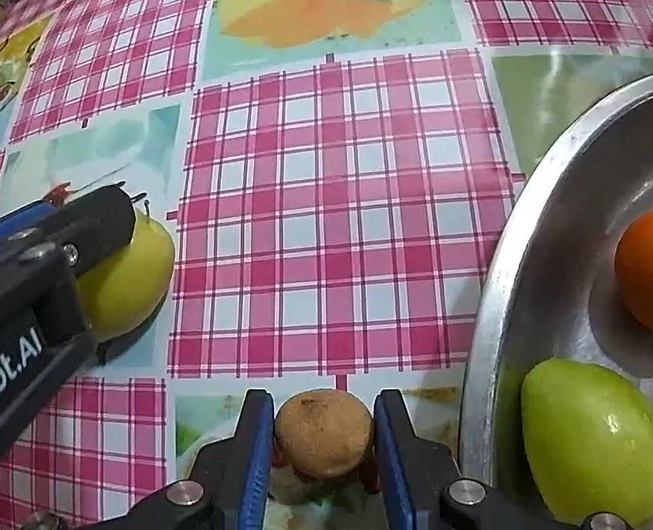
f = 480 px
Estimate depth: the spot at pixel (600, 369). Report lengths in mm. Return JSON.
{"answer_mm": 104}

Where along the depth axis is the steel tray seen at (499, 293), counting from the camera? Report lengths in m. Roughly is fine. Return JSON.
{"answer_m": 0.11}

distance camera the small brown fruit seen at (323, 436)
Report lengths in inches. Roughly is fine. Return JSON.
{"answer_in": 4}

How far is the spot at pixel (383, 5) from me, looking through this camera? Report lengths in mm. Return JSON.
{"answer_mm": 190}

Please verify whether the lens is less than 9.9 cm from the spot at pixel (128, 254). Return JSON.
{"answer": false}

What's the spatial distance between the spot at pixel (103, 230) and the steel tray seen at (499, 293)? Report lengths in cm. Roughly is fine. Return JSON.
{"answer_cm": 11}

